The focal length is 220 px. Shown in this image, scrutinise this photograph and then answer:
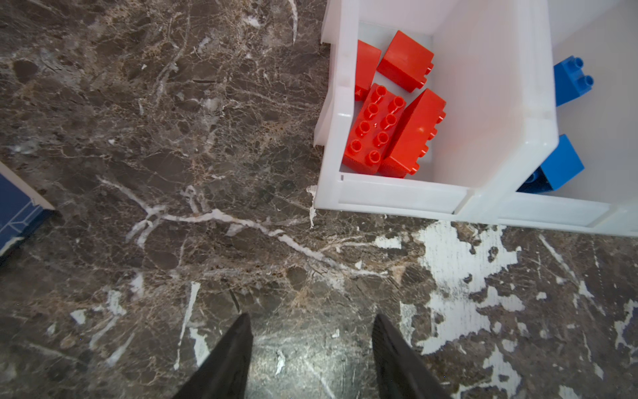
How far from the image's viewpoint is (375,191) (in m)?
0.151

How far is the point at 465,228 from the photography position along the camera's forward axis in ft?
0.661

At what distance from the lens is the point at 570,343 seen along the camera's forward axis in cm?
20.1

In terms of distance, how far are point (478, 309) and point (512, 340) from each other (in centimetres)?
3.9

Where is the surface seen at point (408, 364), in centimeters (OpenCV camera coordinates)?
(2.9, 4.6, 6.6)

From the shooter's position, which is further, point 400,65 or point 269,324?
point 400,65

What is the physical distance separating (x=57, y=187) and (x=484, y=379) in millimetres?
360

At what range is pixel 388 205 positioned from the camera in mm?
158

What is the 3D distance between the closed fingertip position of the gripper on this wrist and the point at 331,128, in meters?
0.090

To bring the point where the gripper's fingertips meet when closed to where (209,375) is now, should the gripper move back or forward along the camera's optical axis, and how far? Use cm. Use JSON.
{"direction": "back", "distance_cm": 3.0}

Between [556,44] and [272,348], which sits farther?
[556,44]

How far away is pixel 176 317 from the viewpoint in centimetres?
16.1

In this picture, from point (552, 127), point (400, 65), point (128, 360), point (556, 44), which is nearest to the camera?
point (552, 127)

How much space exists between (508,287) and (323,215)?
0.583ft

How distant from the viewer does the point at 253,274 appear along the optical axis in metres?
0.172

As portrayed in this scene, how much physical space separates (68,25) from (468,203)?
32.8cm

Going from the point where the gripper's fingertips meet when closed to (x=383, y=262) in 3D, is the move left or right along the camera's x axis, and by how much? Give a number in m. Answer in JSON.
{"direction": "right", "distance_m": 0.061}

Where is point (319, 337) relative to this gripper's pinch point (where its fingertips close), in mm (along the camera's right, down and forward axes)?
(7, 49, 79)

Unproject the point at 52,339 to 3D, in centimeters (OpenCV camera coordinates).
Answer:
(-17.2, 8.8, 14.9)

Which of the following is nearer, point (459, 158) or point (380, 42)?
point (459, 158)

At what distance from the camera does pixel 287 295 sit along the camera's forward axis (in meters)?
0.174

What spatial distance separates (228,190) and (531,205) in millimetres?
227

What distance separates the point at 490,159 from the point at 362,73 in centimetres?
11.2

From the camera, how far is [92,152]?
167mm

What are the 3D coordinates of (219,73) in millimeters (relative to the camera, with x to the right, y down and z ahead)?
(-77, -98, 188)

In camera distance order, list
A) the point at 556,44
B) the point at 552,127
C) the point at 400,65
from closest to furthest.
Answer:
the point at 552,127
the point at 400,65
the point at 556,44

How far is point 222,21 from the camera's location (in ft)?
0.636
